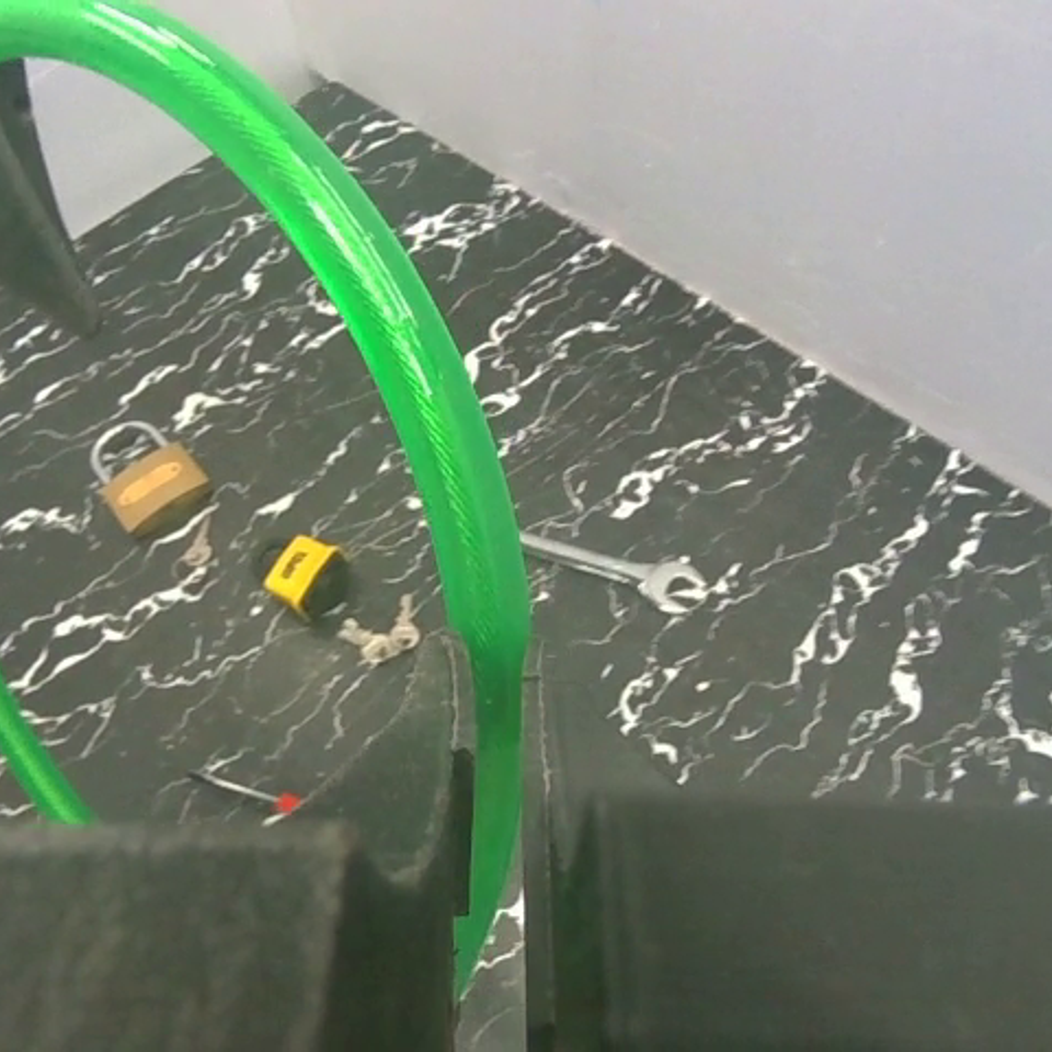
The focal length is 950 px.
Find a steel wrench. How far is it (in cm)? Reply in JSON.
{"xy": [658, 579], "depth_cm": 62.4}
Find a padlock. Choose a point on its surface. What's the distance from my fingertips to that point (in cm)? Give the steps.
Where the fingertips would meet: at (470, 648), depth ≈ 14.9 cm
Padlock: at (154, 492), depth ≈ 67.9 cm
Ahead = object depth - fingertip depth = 67.9 - 14.9 = 53.0 cm
Right of the fingertips ≈ -25.4 cm
Down from the fingertips ≈ -4.9 cm
Straight-line distance = √(ahead² + right² + down²) = √(53.0² + (-25.4)² + (-4.9)²) = 59.0 cm
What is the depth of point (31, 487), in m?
0.711
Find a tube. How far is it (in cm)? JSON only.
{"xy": [367, 268], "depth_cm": 12.5}
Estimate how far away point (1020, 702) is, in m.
0.563
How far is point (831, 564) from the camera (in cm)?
62.3
